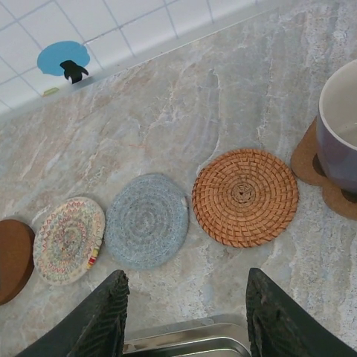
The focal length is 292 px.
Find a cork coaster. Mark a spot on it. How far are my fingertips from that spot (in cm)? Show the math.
Where the fingertips would meet: at (186, 285), depth ≈ 9.5 cm
Cork coaster: at (308, 152), depth ≈ 29.1 cm
Ahead = object depth - fingertip depth = 29.1 - 9.5 = 19.6 cm
Right of the fingertips ≈ 12.6 cm
Down from the fingertips ≈ -6.1 cm
Total distance = √(ahead² + right² + down²) = √(19.6² + 12.6² + (-6.1)²) = 24.1 cm
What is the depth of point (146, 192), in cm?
33.9
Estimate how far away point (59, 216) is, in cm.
36.9
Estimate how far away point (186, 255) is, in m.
0.298
